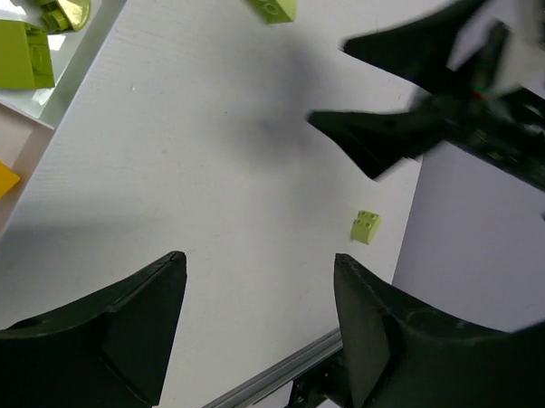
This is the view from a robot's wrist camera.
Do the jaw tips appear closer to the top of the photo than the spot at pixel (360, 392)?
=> Yes.
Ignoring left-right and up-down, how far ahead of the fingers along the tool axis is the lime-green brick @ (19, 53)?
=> It's 9.5 cm.
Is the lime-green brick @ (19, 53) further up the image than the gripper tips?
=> Yes.
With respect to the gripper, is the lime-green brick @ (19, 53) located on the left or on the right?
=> Left, I think.
